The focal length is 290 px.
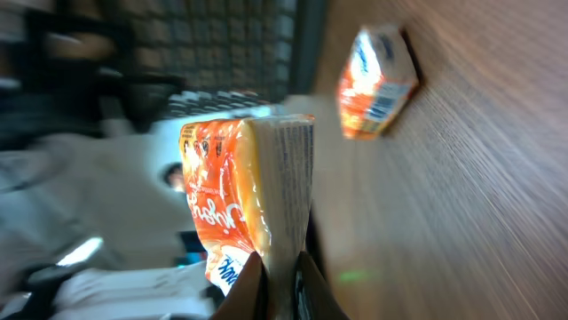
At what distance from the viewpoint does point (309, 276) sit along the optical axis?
7.3cm

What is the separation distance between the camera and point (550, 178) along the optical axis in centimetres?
10.5

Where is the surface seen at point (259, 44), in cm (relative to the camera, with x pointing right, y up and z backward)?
(-2.9, 15.6, -39.2)

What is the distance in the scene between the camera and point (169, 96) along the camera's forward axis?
31.4 centimetres

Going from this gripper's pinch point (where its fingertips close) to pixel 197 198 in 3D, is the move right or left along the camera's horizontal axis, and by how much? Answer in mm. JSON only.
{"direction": "left", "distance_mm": 38}

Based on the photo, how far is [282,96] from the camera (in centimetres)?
47.8

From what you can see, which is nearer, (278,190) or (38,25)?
(278,190)

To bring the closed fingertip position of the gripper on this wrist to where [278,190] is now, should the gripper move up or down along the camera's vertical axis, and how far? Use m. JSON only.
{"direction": "up", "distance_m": 0.026}

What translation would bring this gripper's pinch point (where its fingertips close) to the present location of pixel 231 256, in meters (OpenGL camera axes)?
(-0.022, -0.008, -0.032)

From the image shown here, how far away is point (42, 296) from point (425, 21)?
52.0 cm

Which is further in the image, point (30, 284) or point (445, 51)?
point (30, 284)

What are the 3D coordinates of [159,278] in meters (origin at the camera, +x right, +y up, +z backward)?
(-0.169, -0.165, -0.397)

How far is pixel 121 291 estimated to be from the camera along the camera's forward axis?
383 millimetres

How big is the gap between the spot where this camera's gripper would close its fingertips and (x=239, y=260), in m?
0.03

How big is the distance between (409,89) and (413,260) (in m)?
0.11

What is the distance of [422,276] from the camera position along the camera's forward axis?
18.7 cm

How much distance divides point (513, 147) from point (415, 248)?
0.10m

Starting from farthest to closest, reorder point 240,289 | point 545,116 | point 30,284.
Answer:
point 30,284 > point 545,116 > point 240,289

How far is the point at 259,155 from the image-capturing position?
81 mm

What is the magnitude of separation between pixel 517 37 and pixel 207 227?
0.499 feet

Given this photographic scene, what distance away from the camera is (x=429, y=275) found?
0.18m

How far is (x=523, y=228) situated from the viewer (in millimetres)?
116

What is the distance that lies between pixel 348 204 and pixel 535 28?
0.23m

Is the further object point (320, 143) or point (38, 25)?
point (320, 143)

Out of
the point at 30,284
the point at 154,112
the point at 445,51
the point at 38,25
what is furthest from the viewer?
the point at 30,284

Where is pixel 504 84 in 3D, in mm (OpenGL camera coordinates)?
(95, 32, -121)

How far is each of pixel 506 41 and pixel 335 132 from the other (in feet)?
0.77
